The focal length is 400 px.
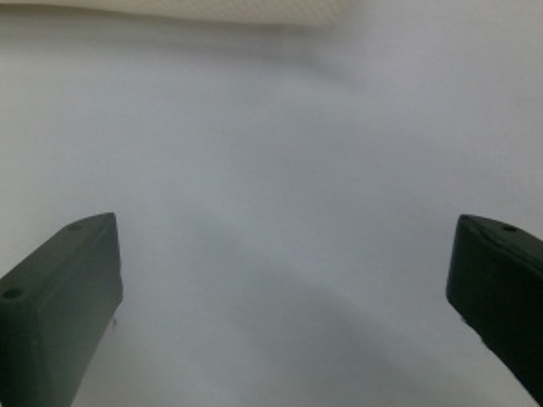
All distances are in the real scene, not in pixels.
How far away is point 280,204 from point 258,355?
0.054 metres

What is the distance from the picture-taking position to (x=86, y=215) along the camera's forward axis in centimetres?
14.0

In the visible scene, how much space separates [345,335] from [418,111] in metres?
0.102

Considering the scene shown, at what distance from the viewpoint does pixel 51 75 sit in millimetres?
172

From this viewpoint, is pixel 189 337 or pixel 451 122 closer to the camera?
pixel 189 337

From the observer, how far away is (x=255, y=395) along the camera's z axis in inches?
4.62

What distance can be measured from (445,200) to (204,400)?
11.4 cm

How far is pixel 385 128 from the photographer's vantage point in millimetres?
169

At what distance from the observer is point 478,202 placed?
15.8 cm

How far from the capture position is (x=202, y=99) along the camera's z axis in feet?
0.559

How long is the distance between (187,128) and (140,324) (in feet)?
0.264

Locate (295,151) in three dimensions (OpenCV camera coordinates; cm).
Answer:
(0.9, -2.1, 16.0)

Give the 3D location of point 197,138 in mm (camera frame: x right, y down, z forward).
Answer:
(-31, -26, 160)

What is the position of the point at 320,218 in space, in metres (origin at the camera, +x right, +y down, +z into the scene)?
(0.018, 0.006, 0.147)

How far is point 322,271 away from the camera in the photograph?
139 mm

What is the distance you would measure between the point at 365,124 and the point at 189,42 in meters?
0.091

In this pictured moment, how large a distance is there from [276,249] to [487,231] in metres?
0.070

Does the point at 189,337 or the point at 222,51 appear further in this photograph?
the point at 222,51

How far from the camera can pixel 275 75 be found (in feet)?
0.586

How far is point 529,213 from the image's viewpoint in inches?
6.19
